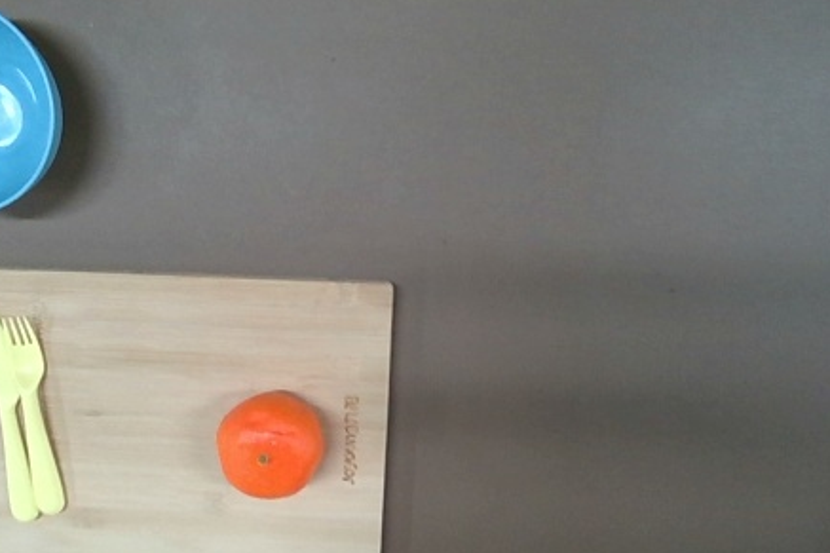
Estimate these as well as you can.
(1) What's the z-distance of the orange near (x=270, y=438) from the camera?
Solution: 50.0cm
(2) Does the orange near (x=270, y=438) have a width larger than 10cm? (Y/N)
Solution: N
